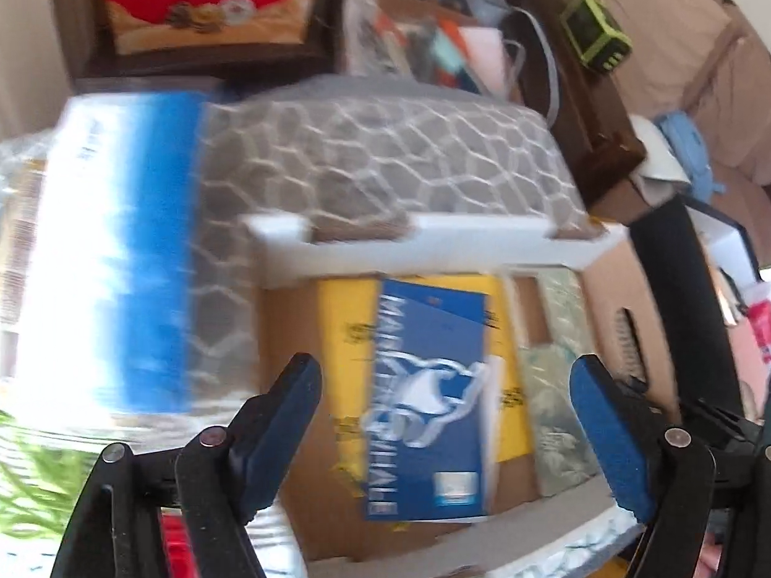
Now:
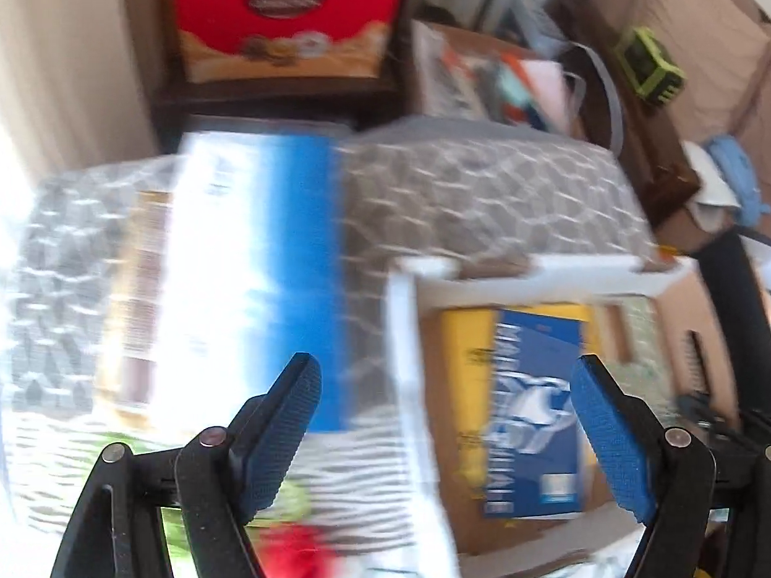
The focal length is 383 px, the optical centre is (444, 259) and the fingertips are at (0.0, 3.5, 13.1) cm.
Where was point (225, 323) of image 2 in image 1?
[80, 292]
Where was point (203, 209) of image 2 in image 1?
[73, 174]
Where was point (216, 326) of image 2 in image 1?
[72, 295]
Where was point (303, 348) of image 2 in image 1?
[148, 319]
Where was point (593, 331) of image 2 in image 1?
[501, 306]
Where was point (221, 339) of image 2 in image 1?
[75, 310]
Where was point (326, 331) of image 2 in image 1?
[172, 300]
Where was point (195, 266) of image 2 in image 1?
[58, 233]
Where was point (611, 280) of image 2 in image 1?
[522, 247]
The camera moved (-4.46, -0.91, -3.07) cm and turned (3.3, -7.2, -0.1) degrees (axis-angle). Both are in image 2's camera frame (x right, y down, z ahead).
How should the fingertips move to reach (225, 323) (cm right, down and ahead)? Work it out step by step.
In image 1: (80, 292)
Lens distortion: too large to triangulate
Depth by eye ~ 16.1 cm
Right of the camera ~ -10.5 cm
Down from the camera ~ 3.1 cm
From the fingertips = (right, down, depth) - fingertips = (-10.5, 3.1, 16.1) - (0.0, 3.5, 13.1) = (-10.5, -0.4, 3.0) cm
Between the fingers? no
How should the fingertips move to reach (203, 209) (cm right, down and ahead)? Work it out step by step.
In image 1: (73, 174)
Lens distortion: too large to triangulate
Depth by eye ~ 18.0 cm
Right of the camera ~ -13.3 cm
Down from the camera ~ -2.8 cm
From the fingertips = (right, down, depth) - fingertips = (-13.3, -2.8, 18.0) - (0.0, 3.5, 13.1) = (-13.3, -6.3, 4.9) cm
Between the fingers? no
